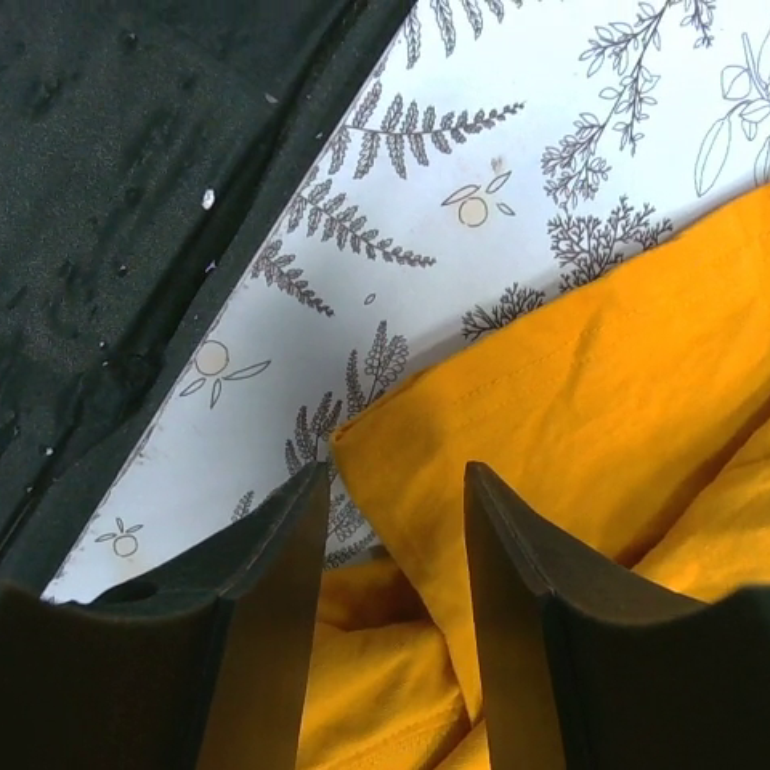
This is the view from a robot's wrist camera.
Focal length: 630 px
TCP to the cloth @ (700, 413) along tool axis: 27 millimetres
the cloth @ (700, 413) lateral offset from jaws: Right 85 millimetres
